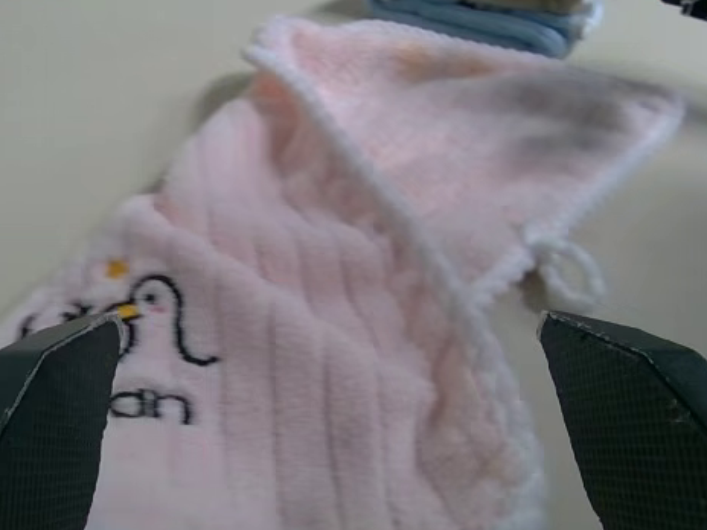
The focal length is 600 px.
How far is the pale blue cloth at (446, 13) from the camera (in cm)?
42.9
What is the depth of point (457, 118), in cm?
30.2
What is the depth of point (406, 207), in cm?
20.5
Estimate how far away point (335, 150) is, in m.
0.23
